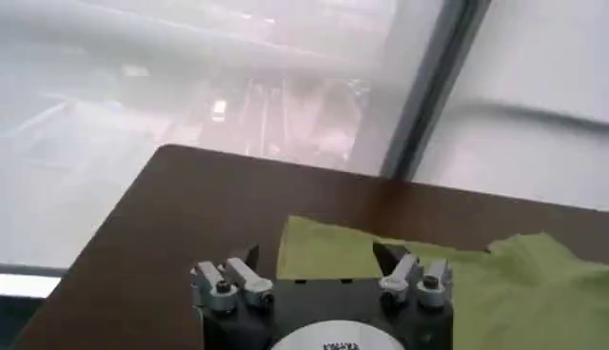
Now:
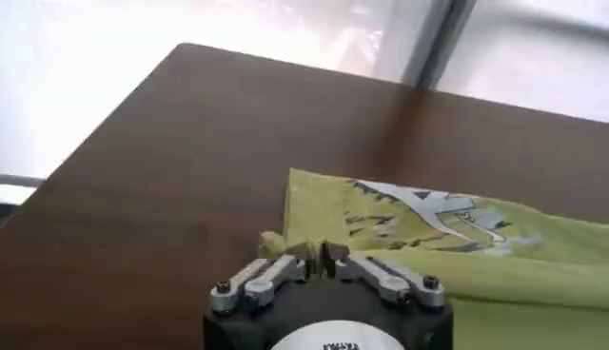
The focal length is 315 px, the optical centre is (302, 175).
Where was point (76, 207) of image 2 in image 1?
out of view
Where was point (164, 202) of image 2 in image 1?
out of view
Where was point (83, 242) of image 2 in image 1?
out of view
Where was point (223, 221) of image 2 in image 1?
out of view
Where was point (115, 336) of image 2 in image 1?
out of view
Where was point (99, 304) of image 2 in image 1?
out of view
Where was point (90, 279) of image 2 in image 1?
out of view
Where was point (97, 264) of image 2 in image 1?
out of view
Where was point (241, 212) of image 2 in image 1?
out of view
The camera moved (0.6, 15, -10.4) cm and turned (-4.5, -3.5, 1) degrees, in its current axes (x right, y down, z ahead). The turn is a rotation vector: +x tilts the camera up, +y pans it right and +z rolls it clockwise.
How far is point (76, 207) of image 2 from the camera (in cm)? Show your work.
In image 1: out of view, so can't triangulate
Estimated depth ≈ 26.8 cm
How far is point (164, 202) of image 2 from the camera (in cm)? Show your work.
In image 1: out of view, so can't triangulate
Estimated depth ≈ 28.9 cm
